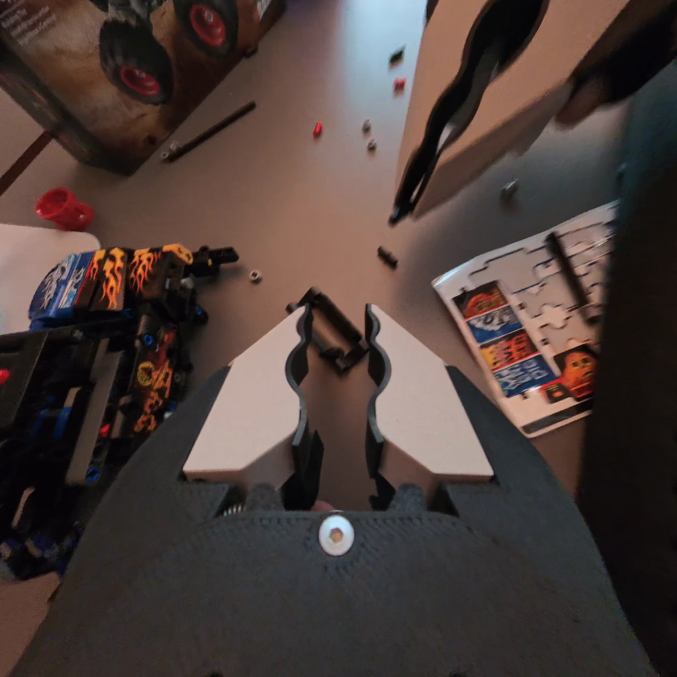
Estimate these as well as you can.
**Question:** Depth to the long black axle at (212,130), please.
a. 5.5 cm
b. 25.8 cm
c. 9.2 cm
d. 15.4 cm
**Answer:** b. 25.8 cm

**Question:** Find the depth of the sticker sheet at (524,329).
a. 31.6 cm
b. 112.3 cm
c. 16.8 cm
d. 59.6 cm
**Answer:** c. 16.8 cm

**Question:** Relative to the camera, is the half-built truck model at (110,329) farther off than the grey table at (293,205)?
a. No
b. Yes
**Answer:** a. No

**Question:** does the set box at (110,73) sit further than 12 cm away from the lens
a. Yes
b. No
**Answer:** a. Yes

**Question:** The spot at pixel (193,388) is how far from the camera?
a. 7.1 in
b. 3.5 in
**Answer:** a. 7.1 in

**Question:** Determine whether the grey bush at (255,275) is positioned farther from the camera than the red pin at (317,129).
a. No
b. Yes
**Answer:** a. No

